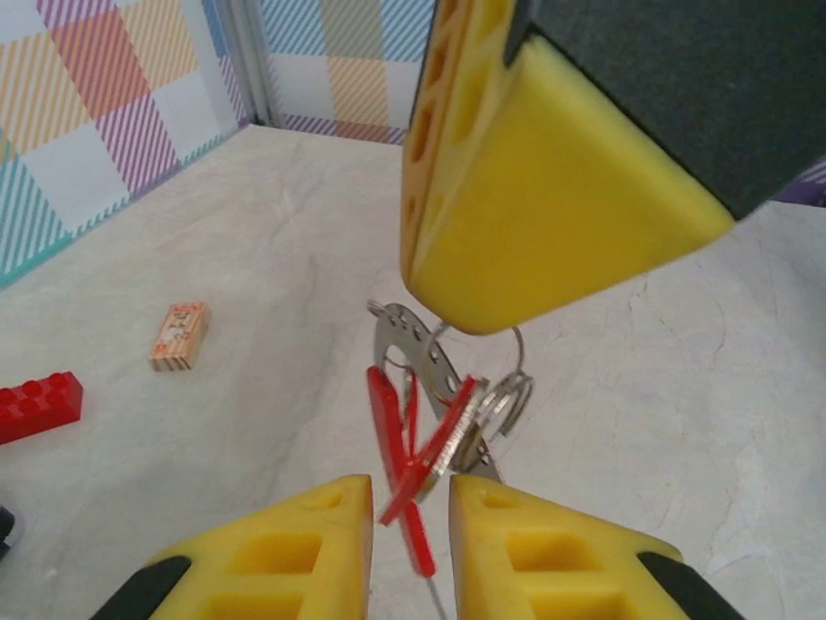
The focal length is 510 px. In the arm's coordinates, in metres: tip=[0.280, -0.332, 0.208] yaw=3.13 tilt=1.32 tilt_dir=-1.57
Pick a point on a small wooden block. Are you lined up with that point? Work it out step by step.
Small wooden block: pixel (185, 326)
Spot straight below the gripper: below the image
Error right in the image ≈ -0.181 m
Error up in the image ≈ 0.242 m
Image right, in the arm's axes = (cos(yaw), sin(yaw)) = (cos(3.13), sin(3.13)) = (-1.000, 0.012)
Image up, in the arm's axes = (-sin(yaw), cos(yaw)) = (-0.012, -1.000)
Move = error right × image right + error up × image up = -0.181 × (-1.000, 0.012) + 0.242 × (-0.012, -1.000) = (0.178, -0.244) m
Goal = tip + move = (0.280, -0.332) + (0.178, -0.244) = (0.458, -0.576) m
Length of the move = √(0.178² + (-0.244)²) = 0.302 m
Lined up (within 0.02 m)? 0.302 ≥ 0.02, so no
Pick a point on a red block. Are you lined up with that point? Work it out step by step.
Red block: pixel (41, 406)
Spot straight below the gripper: below the image
Error right in the image ≈ -0.253 m
Error up in the image ≈ 0.166 m
Image right, in the arm's axes = (cos(yaw), sin(yaw)) = (cos(3.13), sin(3.13)) = (-1.000, 0.012)
Image up, in the arm's axes = (-sin(yaw), cos(yaw)) = (-0.012, -1.000)
Move = error right × image right + error up × image up = -0.253 × (-1.000, 0.012) + 0.166 × (-0.012, -1.000) = (0.251, -0.169) m
Goal = tip + move = (0.280, -0.332) + (0.251, -0.169) = (0.531, -0.501) m
Length of the move = √(0.251² + (-0.169)²) = 0.303 m
Lined up (within 0.02 m)? 0.303 ≥ 0.02, so no
